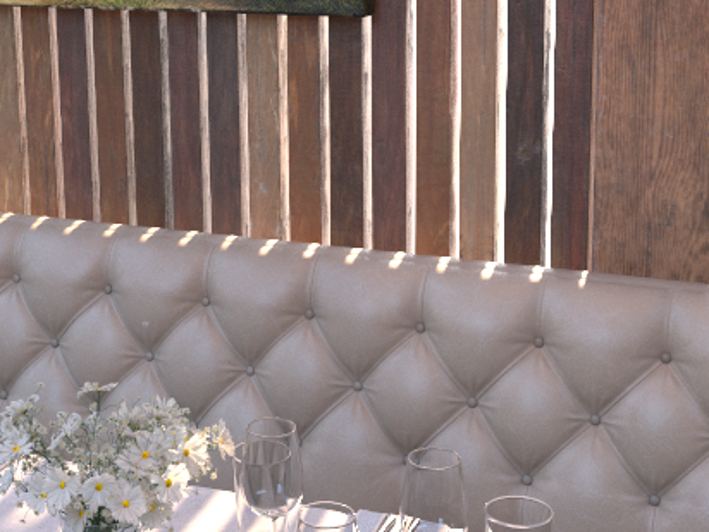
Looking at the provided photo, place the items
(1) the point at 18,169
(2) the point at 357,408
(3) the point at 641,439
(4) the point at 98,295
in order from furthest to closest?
(1) the point at 18,169 > (4) the point at 98,295 > (2) the point at 357,408 > (3) the point at 641,439

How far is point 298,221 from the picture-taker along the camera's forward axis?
3375 millimetres

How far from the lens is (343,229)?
3345mm

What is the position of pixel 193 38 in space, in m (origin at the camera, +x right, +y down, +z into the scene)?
(-0.36, -0.50, 3.34)

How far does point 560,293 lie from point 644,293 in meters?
0.16

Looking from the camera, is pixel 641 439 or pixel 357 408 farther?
pixel 357 408

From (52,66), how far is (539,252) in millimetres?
1201

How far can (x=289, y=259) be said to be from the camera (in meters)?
3.22

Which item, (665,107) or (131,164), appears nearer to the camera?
(665,107)

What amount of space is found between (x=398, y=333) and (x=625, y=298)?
45cm

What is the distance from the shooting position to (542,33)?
308 cm

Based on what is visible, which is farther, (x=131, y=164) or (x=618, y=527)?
(x=131, y=164)

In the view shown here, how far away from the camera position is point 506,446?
9.99ft

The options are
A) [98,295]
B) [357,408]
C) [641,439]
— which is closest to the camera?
[641,439]

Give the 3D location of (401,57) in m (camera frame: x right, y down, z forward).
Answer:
(0.10, -0.44, 3.19)

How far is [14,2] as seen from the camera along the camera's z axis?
3.38 metres

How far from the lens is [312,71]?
10.7 feet

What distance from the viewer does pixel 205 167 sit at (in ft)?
11.3

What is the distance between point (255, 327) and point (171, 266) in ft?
0.79

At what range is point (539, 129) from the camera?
3.13 metres

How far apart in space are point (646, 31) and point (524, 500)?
1.18 m

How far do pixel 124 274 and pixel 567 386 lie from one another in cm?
98

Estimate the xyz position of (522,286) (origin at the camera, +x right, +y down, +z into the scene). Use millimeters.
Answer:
(326, 38, 3056)
